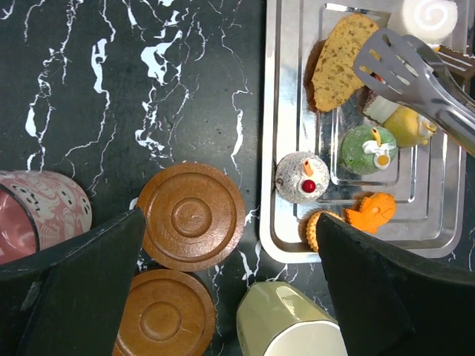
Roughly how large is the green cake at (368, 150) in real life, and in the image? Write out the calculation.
Physical size ≈ 5.6 cm
Endpoints: (341, 150), (396, 150)
Size in the image = 396 − 341 = 55 px
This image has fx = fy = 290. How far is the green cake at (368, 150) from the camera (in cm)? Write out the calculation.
Distance from the camera = focal length × physical size ÷ size in the image = 290 × 5.6 ÷ 55 = 29.5 cm
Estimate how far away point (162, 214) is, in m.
0.29
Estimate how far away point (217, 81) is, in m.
0.30
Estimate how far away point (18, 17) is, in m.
0.27
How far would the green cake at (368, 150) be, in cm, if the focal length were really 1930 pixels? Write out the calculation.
Distance from the camera = focal length × physical size ÷ size in the image = 1930 × 5.6 ÷ 55 = 196.5 cm
